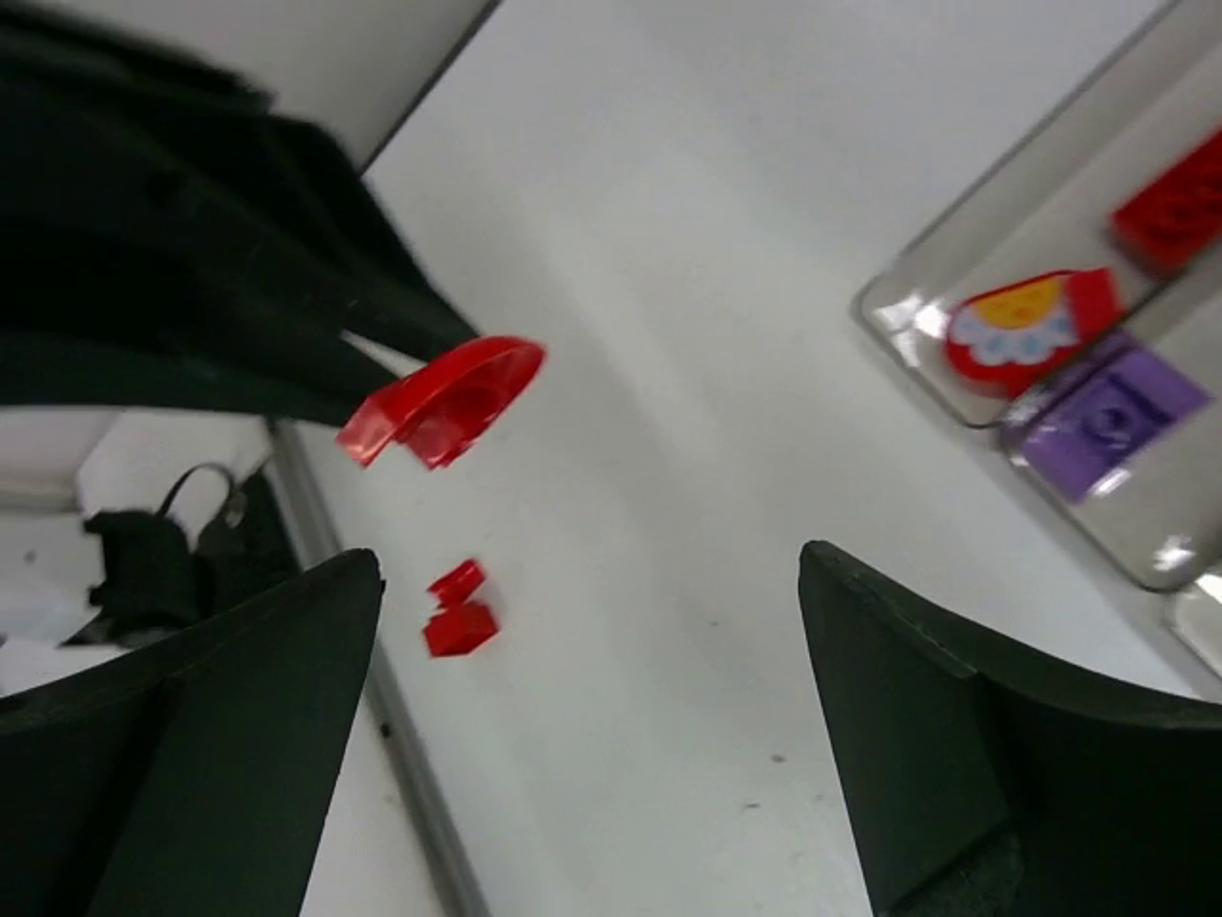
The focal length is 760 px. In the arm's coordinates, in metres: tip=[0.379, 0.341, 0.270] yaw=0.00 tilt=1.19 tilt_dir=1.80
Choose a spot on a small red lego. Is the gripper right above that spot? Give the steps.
Small red lego: pixel (1169, 224)
Spot straight below the gripper: (866, 615)
Gap right in the picture ≈ 0.137 m
Gap up in the picture ≈ 0.143 m
Picture right, in the arm's axes = (cos(yaw), sin(yaw)) = (cos(0.00), sin(0.00)) = (1.000, 0.000)
Picture up, in the arm's axes = (-sin(yaw), cos(yaw)) = (0.000, 1.000)
Move = gap right * picture right + gap up * picture up = 0.137 * (1.000, 0.000) + 0.143 * (0.000, 1.000) = (0.137, 0.143) m
Target = tip + move = (0.379, 0.341) + (0.137, 0.143) = (0.516, 0.484) m
Distance to move = sqrt(0.137^2 + 0.143^2) = 0.198 m
Lined up (within 0.02 m)? 0.198 >= 0.02, so no
